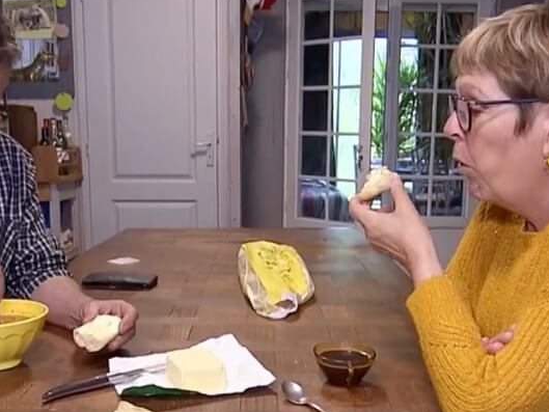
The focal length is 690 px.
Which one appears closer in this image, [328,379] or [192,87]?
[328,379]

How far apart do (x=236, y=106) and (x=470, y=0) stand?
1.65 m

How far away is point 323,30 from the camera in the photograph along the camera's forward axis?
4280 mm

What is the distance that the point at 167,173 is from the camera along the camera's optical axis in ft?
13.5

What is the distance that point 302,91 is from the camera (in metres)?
4.41

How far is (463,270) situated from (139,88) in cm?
316

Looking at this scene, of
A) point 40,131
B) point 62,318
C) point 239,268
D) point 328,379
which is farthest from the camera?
point 40,131

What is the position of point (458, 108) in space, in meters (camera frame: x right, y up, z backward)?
(0.26, 0.14, -1.00)

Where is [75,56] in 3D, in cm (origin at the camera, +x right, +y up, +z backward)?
(-117, 87, -404)

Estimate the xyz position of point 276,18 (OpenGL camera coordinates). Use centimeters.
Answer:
(1, 117, -441)

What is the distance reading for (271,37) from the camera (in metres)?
4.43

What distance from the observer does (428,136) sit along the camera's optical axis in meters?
4.56

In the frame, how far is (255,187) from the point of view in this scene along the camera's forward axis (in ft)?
15.0

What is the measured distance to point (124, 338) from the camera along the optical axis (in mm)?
1041

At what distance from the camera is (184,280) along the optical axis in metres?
1.50

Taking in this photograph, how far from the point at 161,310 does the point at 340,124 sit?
3140 millimetres

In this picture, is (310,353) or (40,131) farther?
(40,131)

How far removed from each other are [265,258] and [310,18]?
10.6 feet

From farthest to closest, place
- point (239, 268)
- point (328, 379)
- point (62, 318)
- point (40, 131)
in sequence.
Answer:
1. point (40, 131)
2. point (239, 268)
3. point (62, 318)
4. point (328, 379)

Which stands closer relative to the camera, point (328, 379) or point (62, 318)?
point (328, 379)

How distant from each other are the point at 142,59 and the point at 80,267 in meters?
2.63

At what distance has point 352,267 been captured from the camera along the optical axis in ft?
5.47

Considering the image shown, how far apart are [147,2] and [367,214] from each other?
3260 millimetres
